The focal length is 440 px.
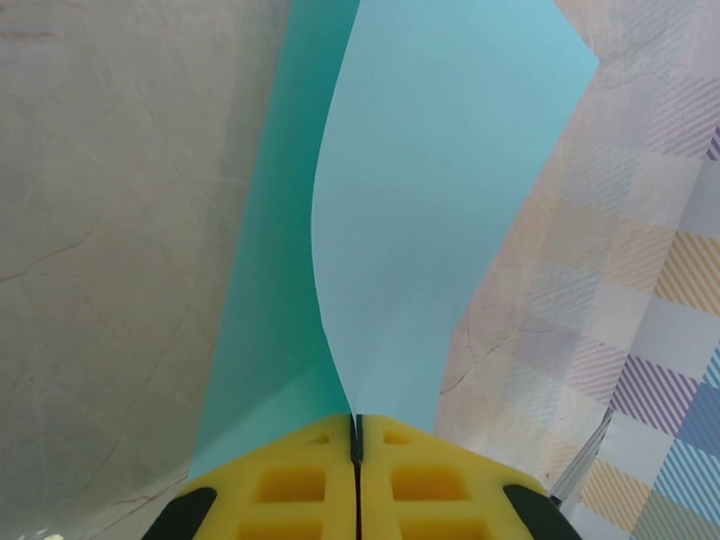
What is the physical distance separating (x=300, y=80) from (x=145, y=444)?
0.073m

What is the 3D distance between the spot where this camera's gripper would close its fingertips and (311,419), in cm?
2.6

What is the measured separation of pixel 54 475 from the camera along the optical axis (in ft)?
0.234

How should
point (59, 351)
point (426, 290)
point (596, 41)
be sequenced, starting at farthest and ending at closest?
point (596, 41), point (426, 290), point (59, 351)

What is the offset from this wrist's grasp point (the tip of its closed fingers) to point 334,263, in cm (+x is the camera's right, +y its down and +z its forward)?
(-0.5, -3.7, 1.1)

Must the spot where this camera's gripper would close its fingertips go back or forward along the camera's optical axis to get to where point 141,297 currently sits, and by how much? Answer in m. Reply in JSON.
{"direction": "back", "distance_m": 0.021}

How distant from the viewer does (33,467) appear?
6.8cm

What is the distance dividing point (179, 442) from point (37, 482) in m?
0.024

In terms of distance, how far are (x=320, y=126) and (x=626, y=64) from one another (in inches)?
7.28

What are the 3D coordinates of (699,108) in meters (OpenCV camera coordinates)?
(0.280, -0.132, 0.354)

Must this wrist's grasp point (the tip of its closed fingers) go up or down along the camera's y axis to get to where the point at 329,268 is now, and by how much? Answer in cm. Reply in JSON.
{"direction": "up", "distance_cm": 3.6}

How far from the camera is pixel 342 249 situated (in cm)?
10.4

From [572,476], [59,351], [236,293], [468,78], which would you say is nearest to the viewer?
[59,351]

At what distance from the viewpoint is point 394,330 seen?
0.131 meters

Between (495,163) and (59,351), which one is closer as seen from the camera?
(59,351)

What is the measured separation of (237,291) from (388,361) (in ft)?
0.208

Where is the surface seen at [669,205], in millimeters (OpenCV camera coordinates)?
(290, -61, 401)

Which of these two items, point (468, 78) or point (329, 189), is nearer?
point (329, 189)

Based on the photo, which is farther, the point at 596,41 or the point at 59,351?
the point at 596,41

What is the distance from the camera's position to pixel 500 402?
231 mm

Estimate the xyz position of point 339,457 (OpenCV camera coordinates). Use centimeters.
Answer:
(-0.2, 3.0, 7.0)

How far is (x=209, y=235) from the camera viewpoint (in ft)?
0.254

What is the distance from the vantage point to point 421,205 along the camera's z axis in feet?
0.395

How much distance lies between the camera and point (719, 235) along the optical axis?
1.696ft

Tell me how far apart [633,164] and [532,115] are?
0.163 meters

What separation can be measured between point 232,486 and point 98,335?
3.1 centimetres

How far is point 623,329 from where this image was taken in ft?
1.465
